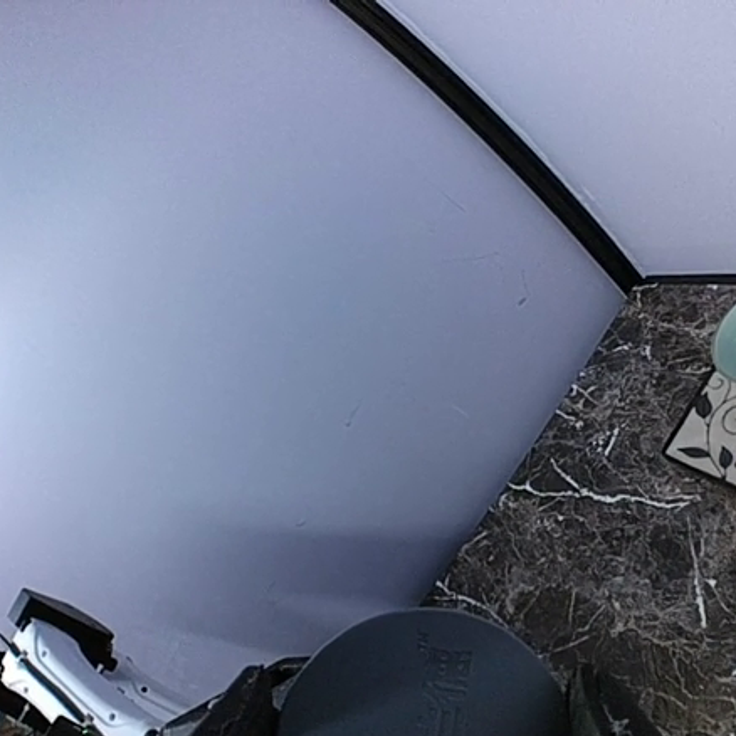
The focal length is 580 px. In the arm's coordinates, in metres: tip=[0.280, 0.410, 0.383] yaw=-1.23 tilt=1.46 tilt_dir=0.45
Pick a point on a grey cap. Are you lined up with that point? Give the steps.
Grey cap: pixel (420, 720)
Where the gripper would land if lowered vertically: (423, 697)
Gap right in the picture: about 0.005 m
Gap up in the picture: about -0.008 m
Picture right, in the arm's axes = (cos(yaw), sin(yaw)) = (cos(-1.23), sin(-1.23)) = (0.334, -0.942)
Picture up, in the arm's axes = (-sin(yaw), cos(yaw)) = (0.942, 0.334)
Move = gap right * picture right + gap up * picture up = 0.005 * (0.334, -0.942) + (-0.008) * (0.942, 0.334) = (-0.006, -0.007) m
Target = tip + move = (0.280, 0.410) + (-0.006, -0.007) = (0.274, 0.403) m
Length of the move = sqrt((-0.006)^2 + (-0.007)^2) = 0.009 m
Lined up (within 0.02 m)? 0.009 < 0.02, so yes
